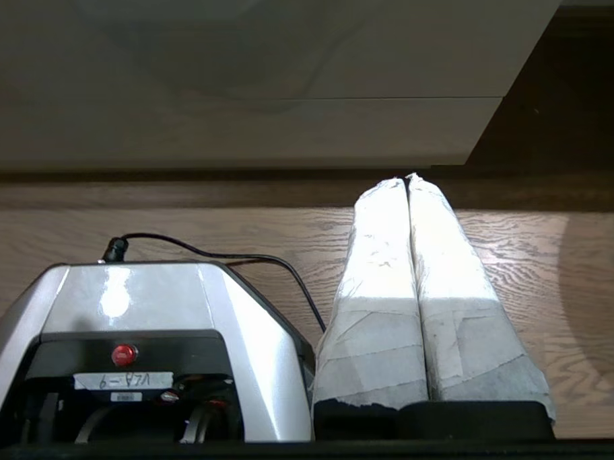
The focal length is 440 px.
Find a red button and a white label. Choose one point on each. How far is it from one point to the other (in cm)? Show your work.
Red button: at (125, 351), depth ≈ 56.4 cm
White label: at (98, 381), depth ≈ 56.6 cm
Difference across the image ≈ 5.5 cm
Depth difference = 56.6 - 56.4 = 0.2 cm
Distance = √(difference across the image² + depth difference²) = √(5.5² + 0.2²) = 5.5 cm
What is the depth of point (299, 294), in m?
0.838
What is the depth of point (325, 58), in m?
0.502
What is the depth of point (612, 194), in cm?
87.0
